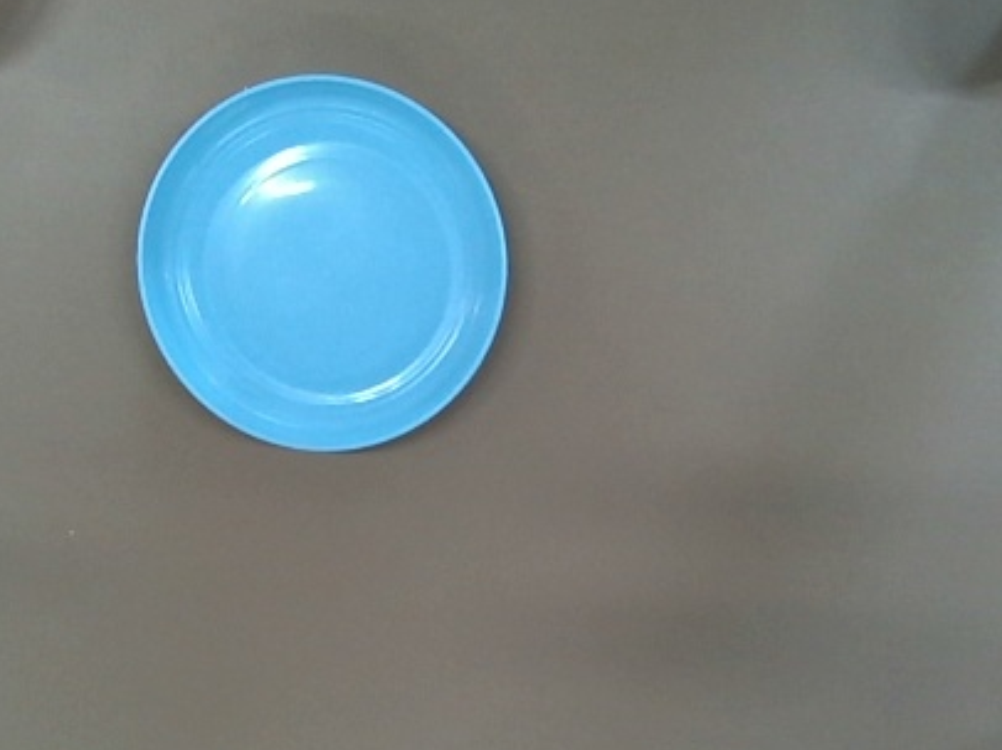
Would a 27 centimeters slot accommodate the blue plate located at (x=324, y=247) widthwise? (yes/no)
Yes.
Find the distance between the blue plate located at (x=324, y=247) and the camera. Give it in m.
Around 0.526 meters.
